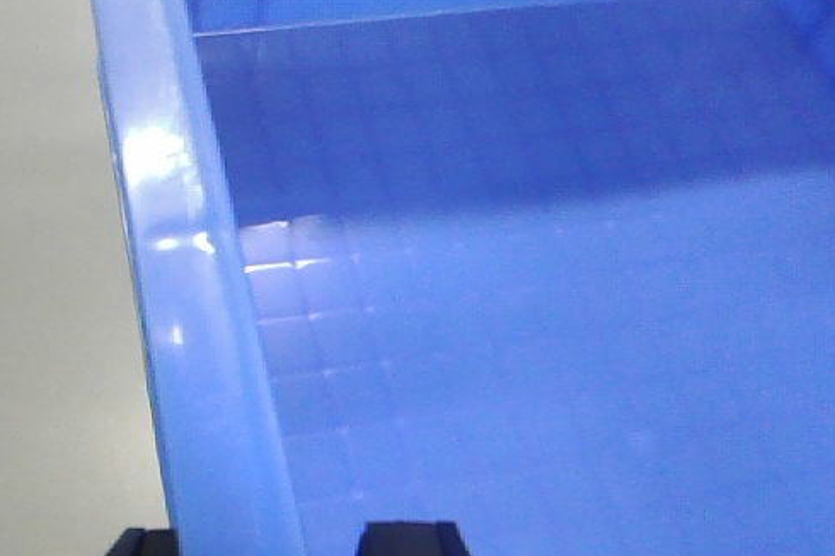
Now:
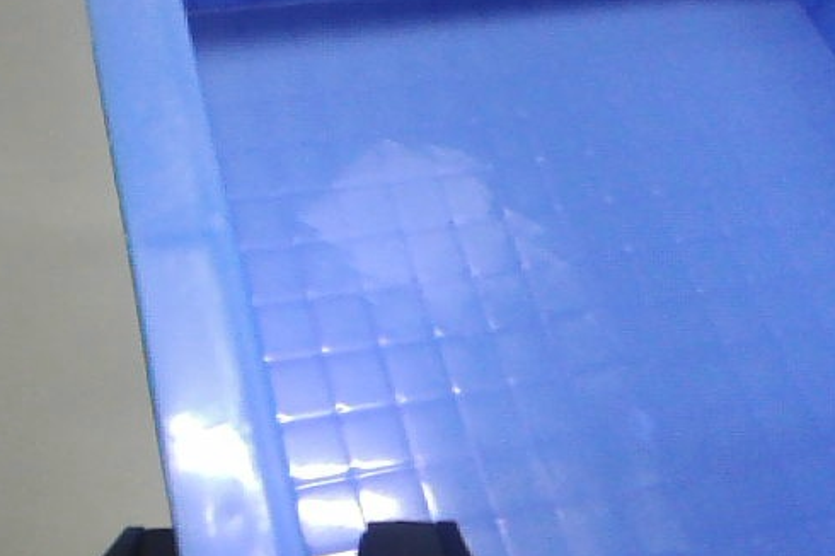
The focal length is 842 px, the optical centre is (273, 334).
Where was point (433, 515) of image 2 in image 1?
[430, 518]
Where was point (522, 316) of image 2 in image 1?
[520, 318]
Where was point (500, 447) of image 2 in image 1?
[498, 449]
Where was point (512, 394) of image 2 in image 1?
[510, 396]
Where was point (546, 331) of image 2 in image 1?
[544, 333]
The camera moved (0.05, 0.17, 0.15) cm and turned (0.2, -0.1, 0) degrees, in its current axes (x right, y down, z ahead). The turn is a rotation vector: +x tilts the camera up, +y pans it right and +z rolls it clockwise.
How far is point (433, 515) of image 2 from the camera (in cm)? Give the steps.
In image 1: (430, 518)
Lens distortion: small
Corrected for the turn = (430, 518) rotated by (-0.2, 0.1, 0) degrees = (432, 521)
Parallax in y = 521 - 515 = 6 px, too small to triangulate
Depth by eye ≈ 24.5 cm
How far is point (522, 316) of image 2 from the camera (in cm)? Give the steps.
In image 1: (520, 318)
Lens distortion: small
Corrected for the turn = (520, 318) rotated by (-0.2, 0.1, 0) degrees = (522, 321)
Parallax in y = 321 - 316 = 5 px, too small to triangulate
Depth by eye ≈ 29.3 cm
